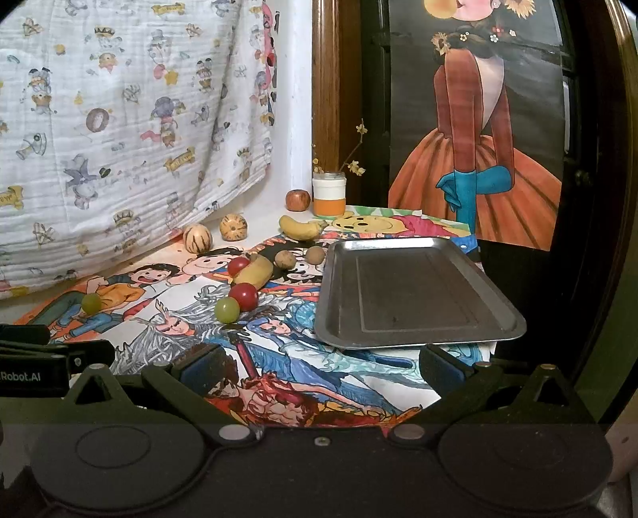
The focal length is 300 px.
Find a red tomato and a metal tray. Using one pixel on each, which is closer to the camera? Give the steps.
Red tomato: pixel (243, 296), depth: about 29.6 cm
Metal tray: pixel (407, 291), depth: about 34.5 cm
Compare the depths: 29.6 < 34.5
Closer to the camera: red tomato
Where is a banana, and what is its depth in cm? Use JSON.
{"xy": [254, 270], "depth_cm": 34.2}
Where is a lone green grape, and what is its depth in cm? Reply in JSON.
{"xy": [91, 302], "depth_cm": 27.4}
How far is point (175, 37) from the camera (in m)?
0.33
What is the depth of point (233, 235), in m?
0.53
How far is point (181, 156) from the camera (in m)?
0.43
